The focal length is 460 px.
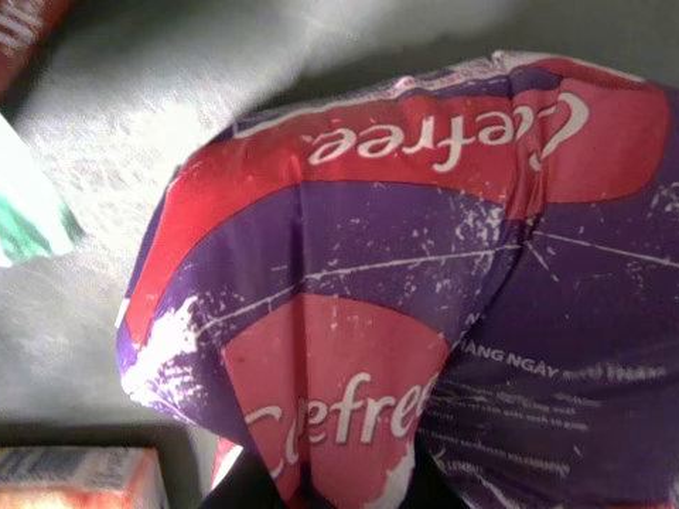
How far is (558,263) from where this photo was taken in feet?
0.243

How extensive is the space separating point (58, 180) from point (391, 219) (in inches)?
3.44

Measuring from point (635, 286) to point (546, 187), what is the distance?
0.021 m

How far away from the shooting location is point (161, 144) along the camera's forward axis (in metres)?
0.106

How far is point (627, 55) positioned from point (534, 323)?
67 millimetres

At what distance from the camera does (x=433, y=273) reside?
67mm

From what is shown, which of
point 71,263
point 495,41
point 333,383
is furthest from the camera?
point 71,263

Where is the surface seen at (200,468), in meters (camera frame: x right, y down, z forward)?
(-0.047, 0.073, 0.154)

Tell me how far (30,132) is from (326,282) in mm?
86

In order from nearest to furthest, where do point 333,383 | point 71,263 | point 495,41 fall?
point 333,383, point 495,41, point 71,263

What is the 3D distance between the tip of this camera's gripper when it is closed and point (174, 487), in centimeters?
9.4

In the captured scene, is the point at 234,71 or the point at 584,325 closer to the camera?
the point at 584,325

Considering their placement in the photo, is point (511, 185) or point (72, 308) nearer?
point (511, 185)

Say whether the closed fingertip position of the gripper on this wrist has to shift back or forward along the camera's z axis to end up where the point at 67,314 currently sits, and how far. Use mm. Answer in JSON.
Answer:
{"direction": "forward", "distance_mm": 31}

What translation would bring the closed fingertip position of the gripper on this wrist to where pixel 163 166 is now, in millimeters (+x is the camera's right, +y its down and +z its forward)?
(-39, -55, 14)

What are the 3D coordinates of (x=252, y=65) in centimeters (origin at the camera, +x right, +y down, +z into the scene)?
(-1.9, -4.1, 9.9)

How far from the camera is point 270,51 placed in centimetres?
9.8

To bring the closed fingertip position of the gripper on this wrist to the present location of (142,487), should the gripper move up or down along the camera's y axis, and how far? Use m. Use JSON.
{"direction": "down", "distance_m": 0.036}

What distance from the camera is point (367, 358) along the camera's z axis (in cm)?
6.6

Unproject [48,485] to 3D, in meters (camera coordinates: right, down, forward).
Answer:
(-0.085, 0.067, 0.130)

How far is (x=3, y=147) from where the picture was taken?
4.9cm

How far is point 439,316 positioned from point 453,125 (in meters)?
0.030

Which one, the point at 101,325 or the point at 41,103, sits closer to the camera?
the point at 41,103

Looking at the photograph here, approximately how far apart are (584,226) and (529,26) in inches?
1.96

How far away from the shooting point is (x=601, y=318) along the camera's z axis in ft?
0.248

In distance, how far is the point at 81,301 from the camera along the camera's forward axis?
0.410ft

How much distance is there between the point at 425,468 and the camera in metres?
0.064
